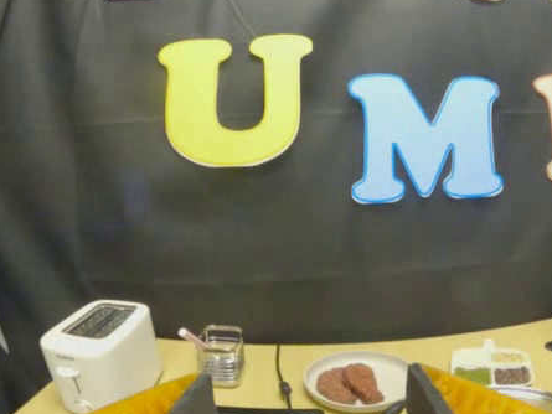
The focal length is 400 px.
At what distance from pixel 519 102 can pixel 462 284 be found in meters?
0.566

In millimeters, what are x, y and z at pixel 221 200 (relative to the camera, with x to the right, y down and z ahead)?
(-126, -17, 908)

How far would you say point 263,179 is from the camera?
0.903m

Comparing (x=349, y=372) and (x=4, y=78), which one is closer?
(x=349, y=372)

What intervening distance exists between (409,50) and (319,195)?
1.532ft

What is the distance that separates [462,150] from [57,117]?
103.3 centimetres

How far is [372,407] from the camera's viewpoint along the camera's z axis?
580 mm

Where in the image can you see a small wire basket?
[221, 352]

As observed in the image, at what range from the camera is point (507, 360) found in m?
0.689

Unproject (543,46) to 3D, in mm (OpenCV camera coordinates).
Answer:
(751, -507, 845)

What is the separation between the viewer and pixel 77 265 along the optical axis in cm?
92.9

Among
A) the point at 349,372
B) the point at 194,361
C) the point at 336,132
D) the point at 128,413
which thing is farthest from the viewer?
the point at 336,132

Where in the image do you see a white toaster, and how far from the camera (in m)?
(99, 352), 0.532 m

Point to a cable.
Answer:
(285, 394)

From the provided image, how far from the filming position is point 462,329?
0.922m

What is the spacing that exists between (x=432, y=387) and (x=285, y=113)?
0.807 m

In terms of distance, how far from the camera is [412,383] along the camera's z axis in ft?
0.469

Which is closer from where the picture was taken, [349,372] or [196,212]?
[349,372]

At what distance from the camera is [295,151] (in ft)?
2.937

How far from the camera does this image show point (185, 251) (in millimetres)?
921
